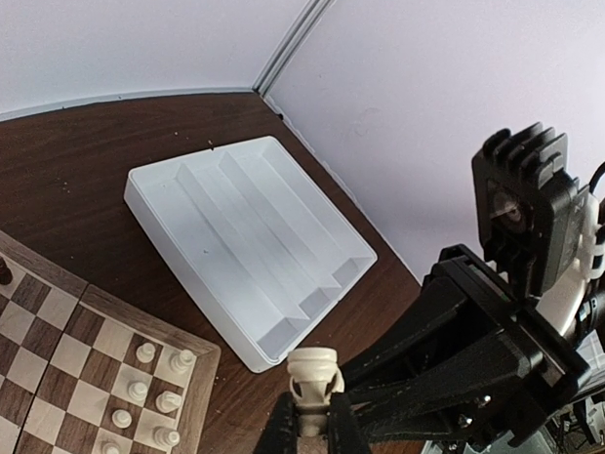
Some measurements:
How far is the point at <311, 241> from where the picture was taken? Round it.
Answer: 50 centimeters
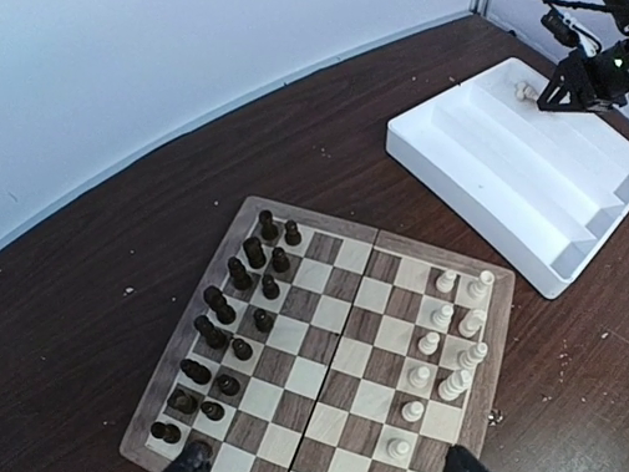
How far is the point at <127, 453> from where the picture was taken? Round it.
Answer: 30 centimeters
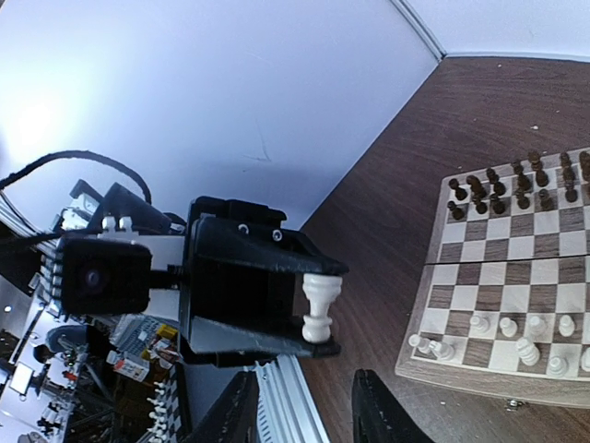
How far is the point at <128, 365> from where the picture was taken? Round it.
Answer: 74 centimeters
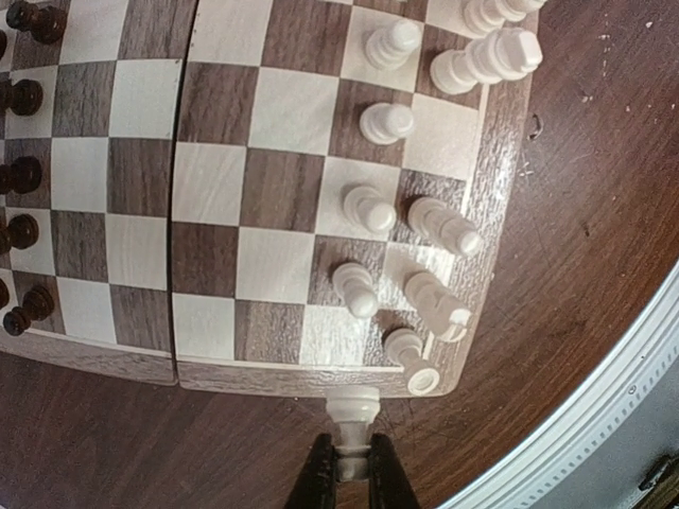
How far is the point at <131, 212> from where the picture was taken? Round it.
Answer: 12 centimeters
